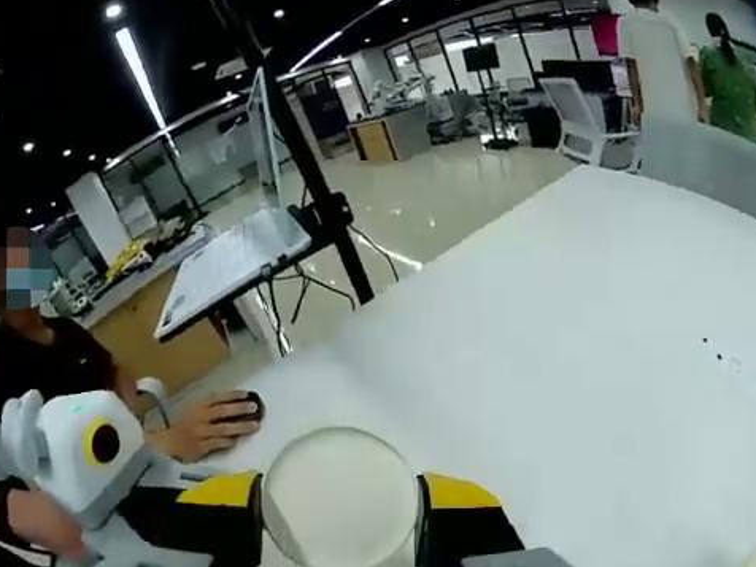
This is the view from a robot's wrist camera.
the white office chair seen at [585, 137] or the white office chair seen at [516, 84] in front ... The white office chair seen at [585, 137].
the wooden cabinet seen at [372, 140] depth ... 4.36 metres.
